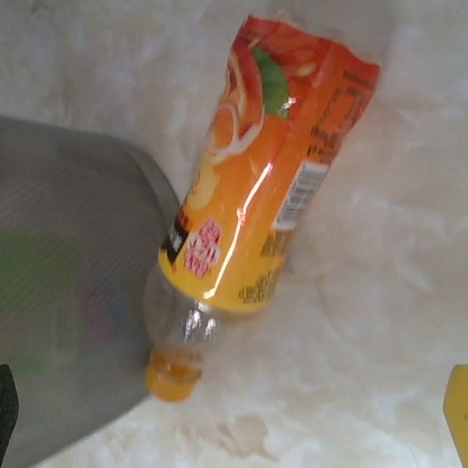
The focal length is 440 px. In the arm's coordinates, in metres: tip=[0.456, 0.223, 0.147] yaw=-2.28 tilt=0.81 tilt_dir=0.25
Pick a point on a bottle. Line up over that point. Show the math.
Bottle: at (298, 88)
Where the gripper would land: (426, 294)
Error right in the picture ≈ -0.028 m
Error up in the picture ≈ 0.084 m
Picture right, in the arm's axes = (cos(yaw), sin(yaw)) = (cos(-2.28), sin(-2.28)) = (-0.651, -0.759)
Picture up, in the arm's axes = (-sin(yaw), cos(yaw)) = (0.759, -0.651)
Move = error right × picture right + error up × picture up = -0.028 × (-0.651, -0.759) + 0.084 × (0.759, -0.651) = (0.082, -0.033) m
New position = tip + move = (0.456, 0.223) + (0.082, -0.033) = (0.538, 0.190) m
Length of the move = √(0.082² + (-0.033)²) = 0.088 m
Lined up before the move (within 0.02 m)? 0.088 ≥ 0.02, so no
